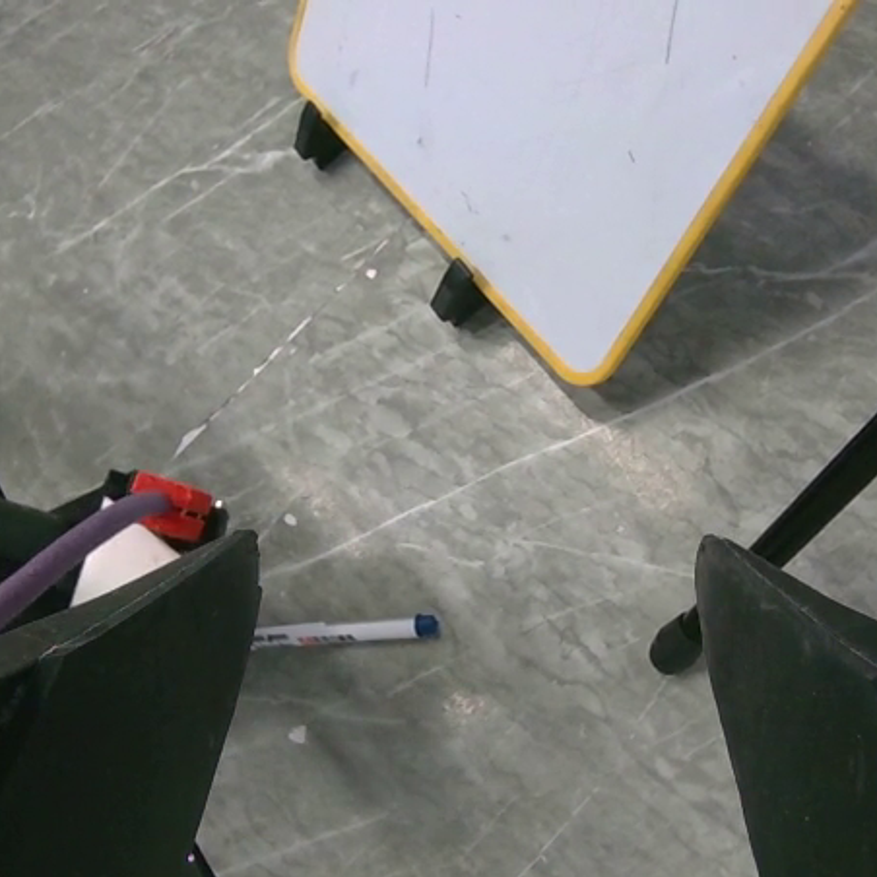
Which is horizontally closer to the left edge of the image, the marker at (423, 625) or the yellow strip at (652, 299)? the marker
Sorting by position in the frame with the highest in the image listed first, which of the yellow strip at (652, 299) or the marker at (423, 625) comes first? the yellow strip
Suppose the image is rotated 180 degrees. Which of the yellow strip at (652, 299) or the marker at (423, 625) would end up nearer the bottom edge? the yellow strip
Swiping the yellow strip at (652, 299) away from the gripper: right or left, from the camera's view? right
